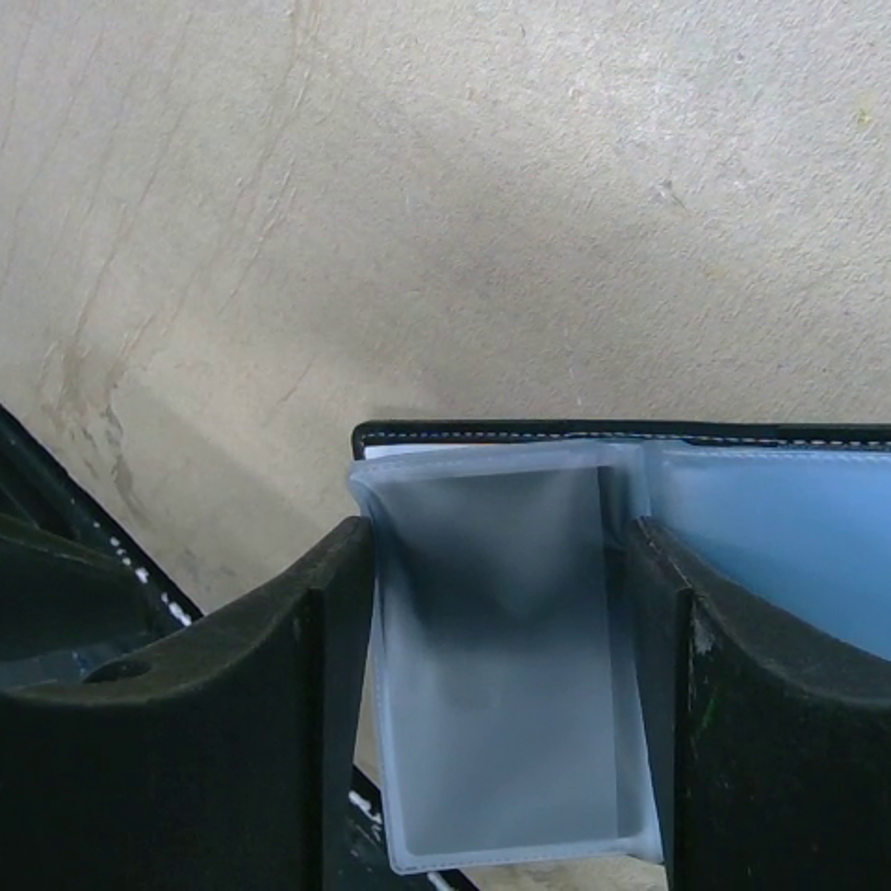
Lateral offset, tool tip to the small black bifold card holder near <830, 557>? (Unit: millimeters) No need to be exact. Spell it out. Fifty-eight millimetres right.
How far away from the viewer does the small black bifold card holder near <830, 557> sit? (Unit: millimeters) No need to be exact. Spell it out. One hundred twenty-eight millimetres.
